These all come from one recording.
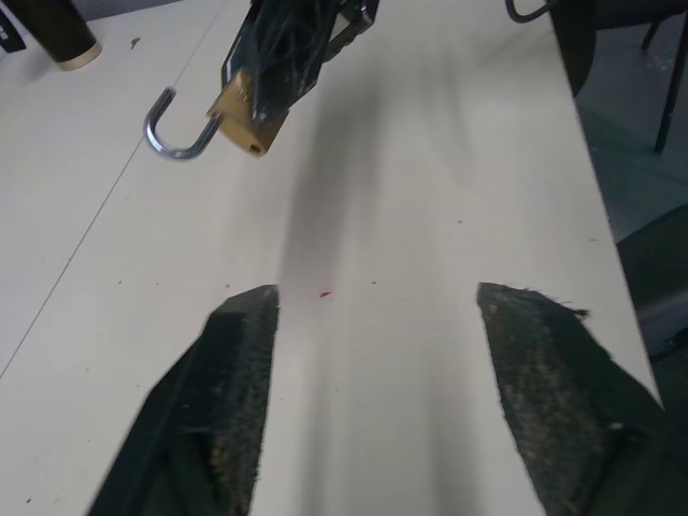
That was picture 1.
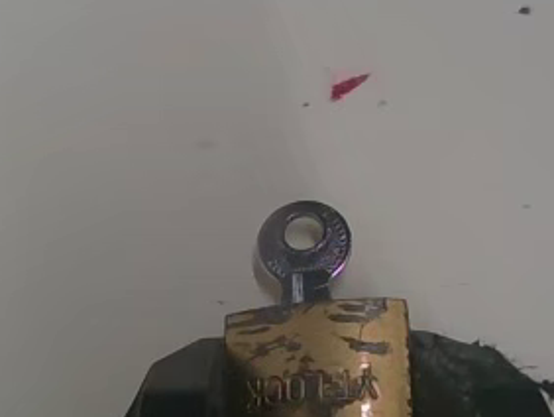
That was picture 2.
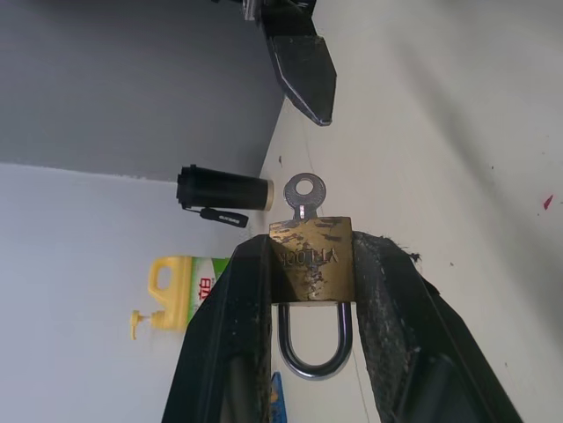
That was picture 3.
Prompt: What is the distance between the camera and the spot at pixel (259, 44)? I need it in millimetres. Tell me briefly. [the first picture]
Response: Maybe 149 millimeters.

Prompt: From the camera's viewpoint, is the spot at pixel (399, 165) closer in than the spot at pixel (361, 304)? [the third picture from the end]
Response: no

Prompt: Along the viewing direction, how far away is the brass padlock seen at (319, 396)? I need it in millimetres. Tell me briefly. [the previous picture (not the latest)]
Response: Somewhere near 88 millimeters.

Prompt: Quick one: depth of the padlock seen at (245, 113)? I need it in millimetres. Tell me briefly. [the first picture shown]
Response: Maybe 147 millimeters.

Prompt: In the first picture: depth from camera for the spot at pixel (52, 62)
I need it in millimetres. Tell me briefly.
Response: That's 680 millimeters.

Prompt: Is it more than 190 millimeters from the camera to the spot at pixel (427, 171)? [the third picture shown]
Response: yes

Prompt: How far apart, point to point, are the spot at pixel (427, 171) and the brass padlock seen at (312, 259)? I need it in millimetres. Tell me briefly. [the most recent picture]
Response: Somewhere around 215 millimeters.

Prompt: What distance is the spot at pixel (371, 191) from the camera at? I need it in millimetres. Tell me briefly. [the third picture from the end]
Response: I'd say 318 millimeters.

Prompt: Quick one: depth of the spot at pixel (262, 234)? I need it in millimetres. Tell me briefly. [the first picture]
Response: Depth: 321 millimeters.

